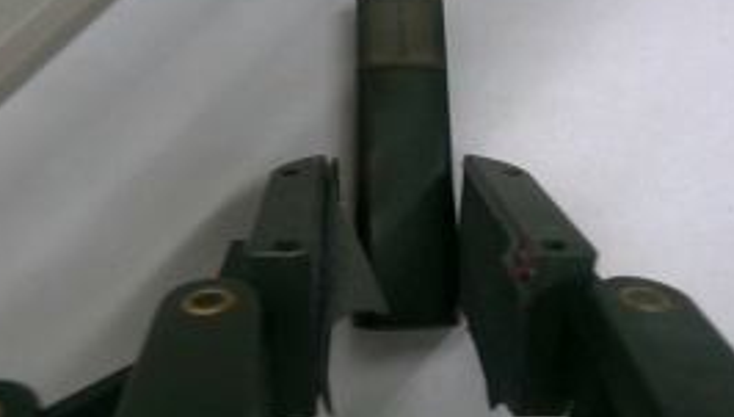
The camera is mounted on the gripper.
Range to the small black stick at 401,95?
10.2 centimeters.

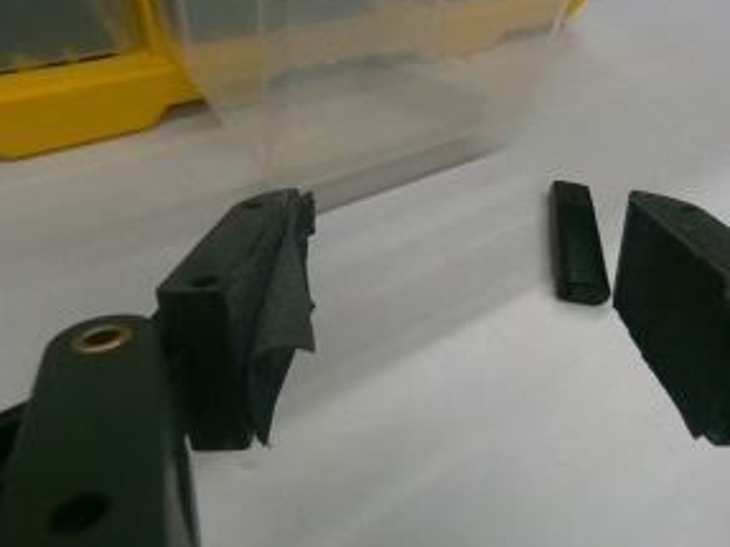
Range to the spot at 705,16?
38.1 centimeters.

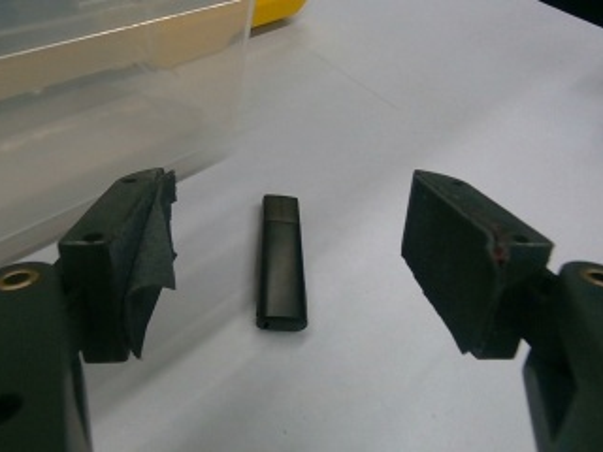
Range to the pulled-out drawer at 55,121?
18.7 centimeters.

